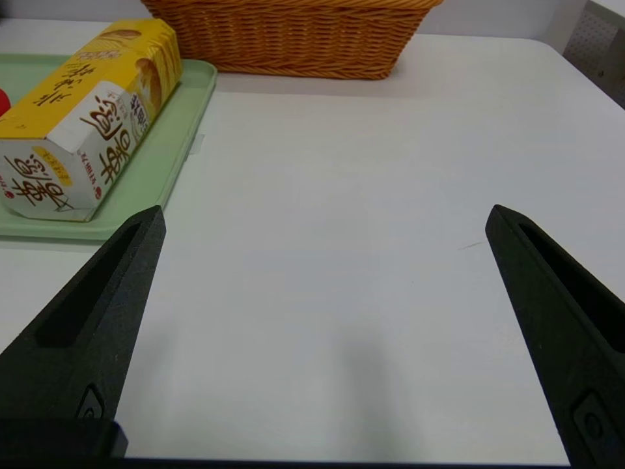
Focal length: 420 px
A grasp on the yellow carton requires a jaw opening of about 75 millimetres.
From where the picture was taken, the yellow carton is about 245 millimetres away.
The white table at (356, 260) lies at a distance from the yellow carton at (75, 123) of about 184 millimetres.
